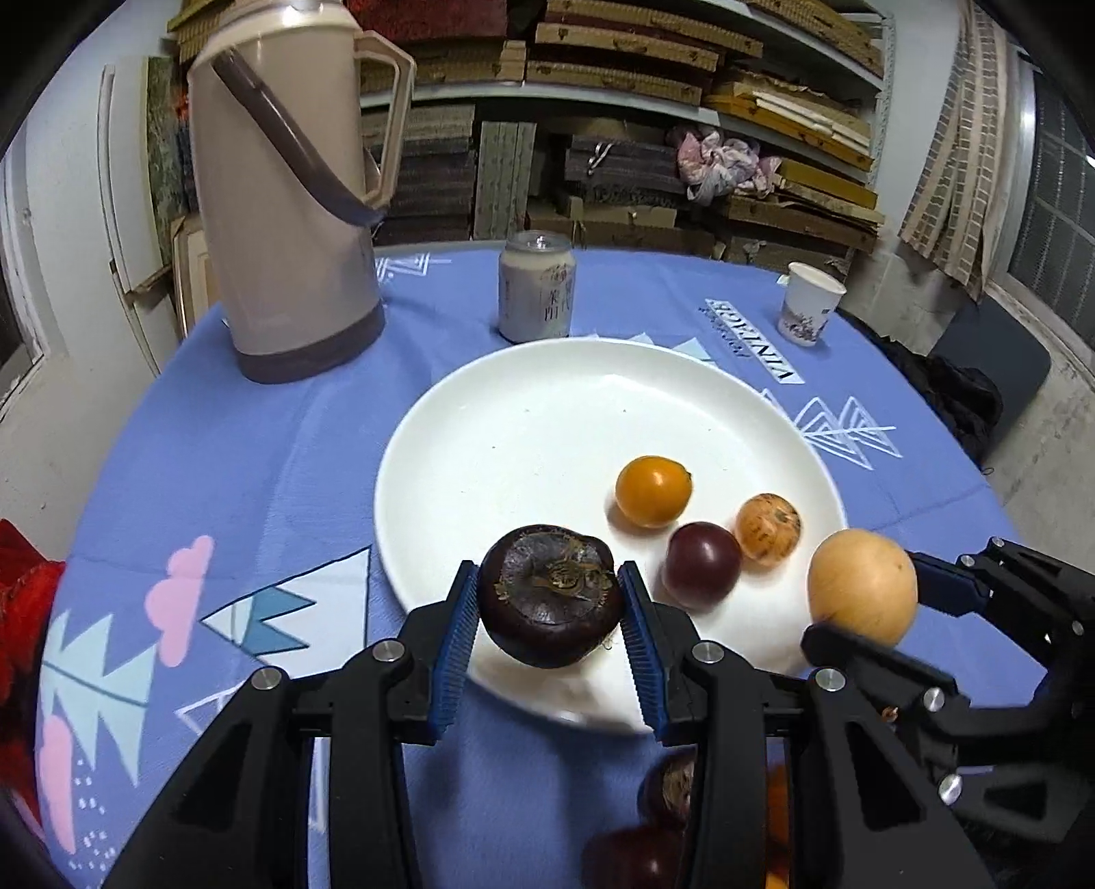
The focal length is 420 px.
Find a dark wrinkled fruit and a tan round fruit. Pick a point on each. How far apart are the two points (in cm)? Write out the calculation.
Dark wrinkled fruit: at (549, 591), depth ~ 10.3 cm
Tan round fruit: at (770, 526), depth ~ 18.7 cm
Offset in the image plane ~ 10.9 cm
Depth offset = 18.7 - 10.3 = 8.4 cm
Distance = sqrt(offset in the image plane**2 + depth offset**2) = sqrt(10.9**2 + 8.4**2) = 13.8 cm
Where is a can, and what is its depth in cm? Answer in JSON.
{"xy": [538, 263], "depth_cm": 29.9}
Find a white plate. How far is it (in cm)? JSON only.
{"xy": [530, 433], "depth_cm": 26.5}
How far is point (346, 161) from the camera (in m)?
0.230
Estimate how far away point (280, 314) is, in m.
0.270
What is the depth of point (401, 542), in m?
0.178
